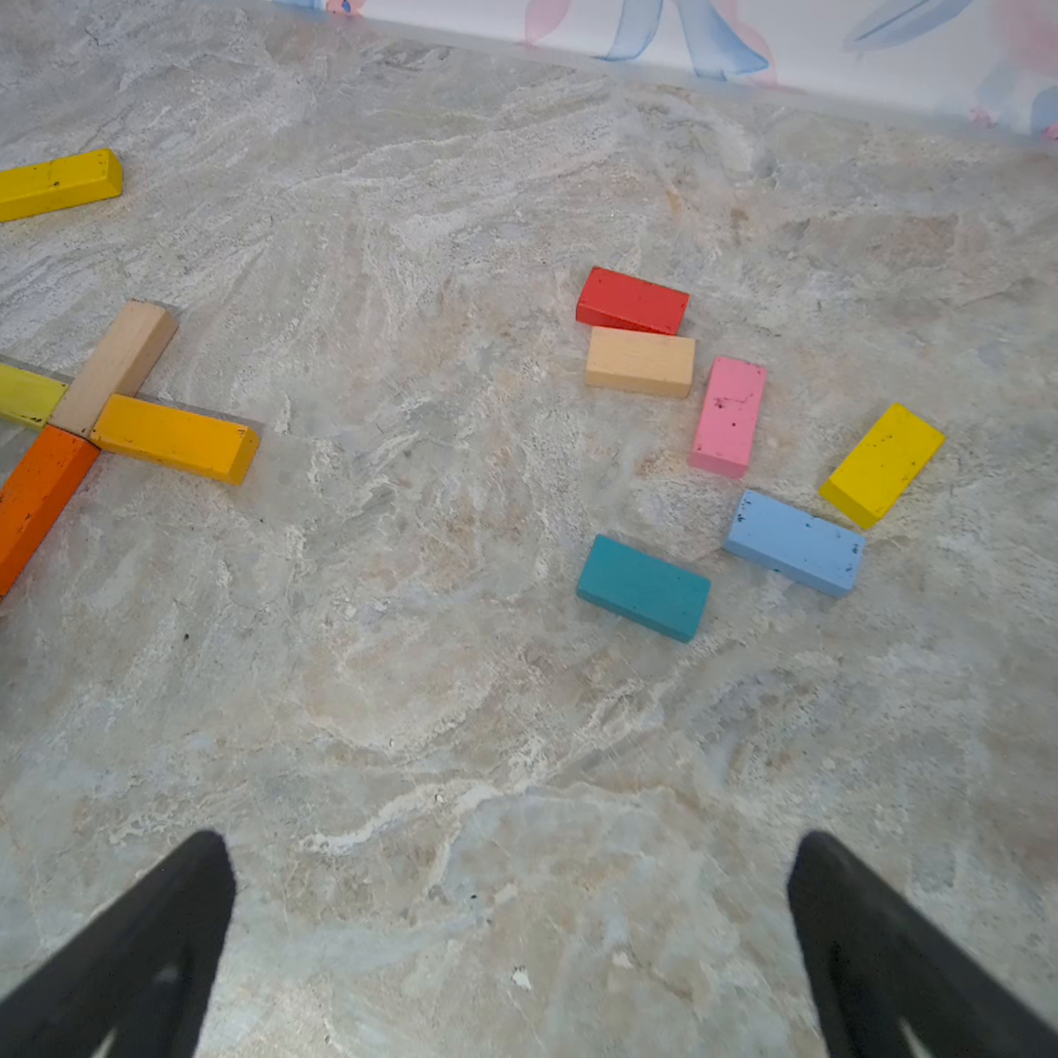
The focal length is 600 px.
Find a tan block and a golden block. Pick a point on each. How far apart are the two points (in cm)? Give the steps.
Tan block: pixel (116, 364), depth ≈ 35.7 cm
Golden block: pixel (176, 437), depth ≈ 33.6 cm
Gap across the image ≈ 6.5 cm
Depth gap = 35.7 − 33.6 = 2.1 cm
Distance = √(gap across the image² + depth gap²) = √(6.5² + 2.1²) = 6.8 cm
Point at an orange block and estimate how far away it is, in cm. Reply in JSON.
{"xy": [25, 510], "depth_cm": 32.6}
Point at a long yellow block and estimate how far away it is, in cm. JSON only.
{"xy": [52, 185], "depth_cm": 41.4}
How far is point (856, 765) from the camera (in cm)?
27.3
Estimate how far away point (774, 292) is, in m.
0.370
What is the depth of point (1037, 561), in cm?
30.2
